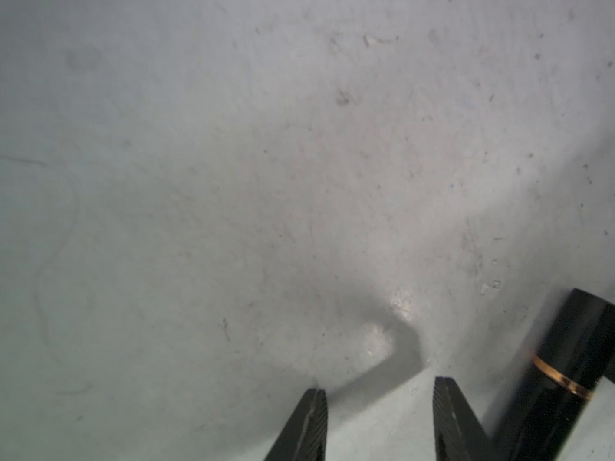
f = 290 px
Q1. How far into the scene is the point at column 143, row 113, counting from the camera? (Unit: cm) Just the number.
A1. 7.7

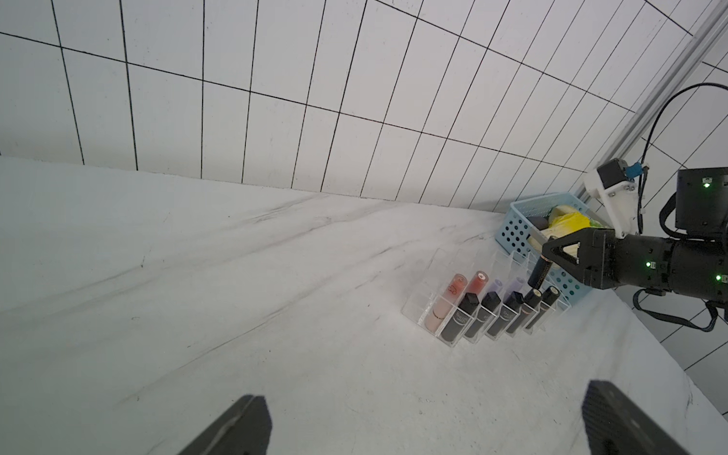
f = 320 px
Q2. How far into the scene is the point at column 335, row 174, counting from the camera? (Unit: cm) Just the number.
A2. 58.4

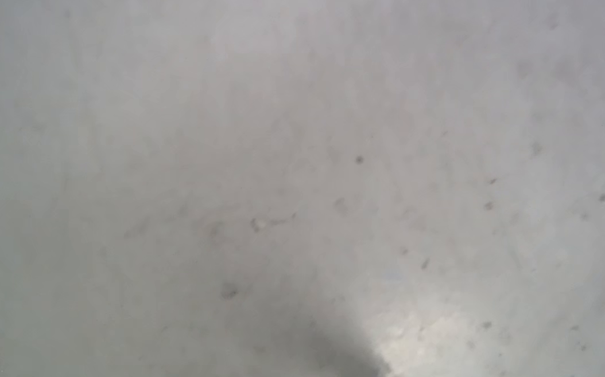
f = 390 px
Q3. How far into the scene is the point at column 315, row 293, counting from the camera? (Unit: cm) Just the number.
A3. 8.8

